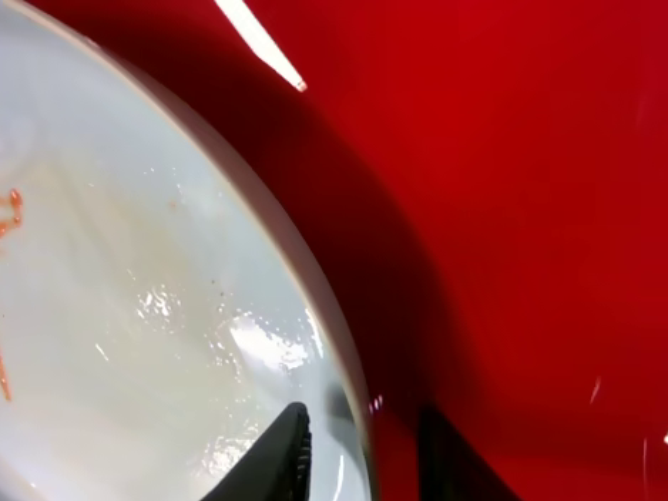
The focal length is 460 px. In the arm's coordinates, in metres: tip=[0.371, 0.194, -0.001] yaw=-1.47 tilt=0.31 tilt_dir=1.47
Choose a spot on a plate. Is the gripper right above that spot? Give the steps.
Plate: at (98, 285)
Spot straight below the gripper: (369, 408)
Error right in the image ≈ -0.074 m
Error up in the image ≈ 0.017 m
Image right, in the arm's axes = (cos(yaw), sin(yaw)) = (cos(-1.47), sin(-1.47)) = (0.101, -0.995)
Image up, in the arm's axes = (-sin(yaw), cos(yaw)) = (0.995, 0.101)
Move = error right · image right + error up · image up = -0.074 · (0.101, -0.995) + 0.017 · (0.995, 0.101) = (0.009, 0.075) m
New position = tip + move = (0.371, 0.194) + (0.009, 0.075) = (0.380, 0.269) m
Length of the move = √(0.009² + 0.075²) = 0.076 m
Lined up (within 0.02 m)? 0.076 ≥ 0.02, so no
